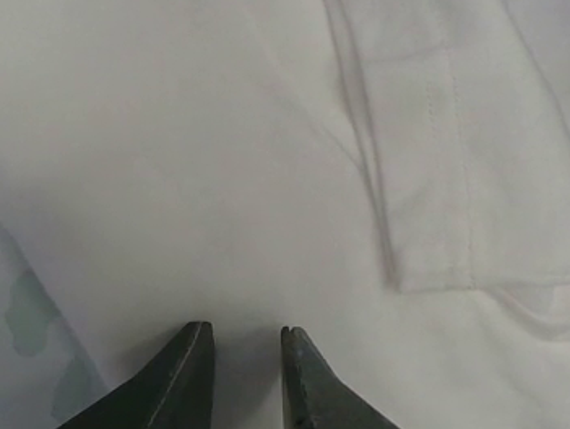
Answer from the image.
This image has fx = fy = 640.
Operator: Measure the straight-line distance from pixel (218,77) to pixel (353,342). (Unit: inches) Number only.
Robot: 2.9
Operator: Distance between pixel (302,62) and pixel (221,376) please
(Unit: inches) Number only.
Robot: 3.1
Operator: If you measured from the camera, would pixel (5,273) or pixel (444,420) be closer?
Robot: pixel (5,273)
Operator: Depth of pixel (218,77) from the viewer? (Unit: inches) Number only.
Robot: 5.9
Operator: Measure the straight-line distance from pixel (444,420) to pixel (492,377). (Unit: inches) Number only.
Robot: 0.7
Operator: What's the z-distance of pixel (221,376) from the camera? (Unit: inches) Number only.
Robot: 6.0
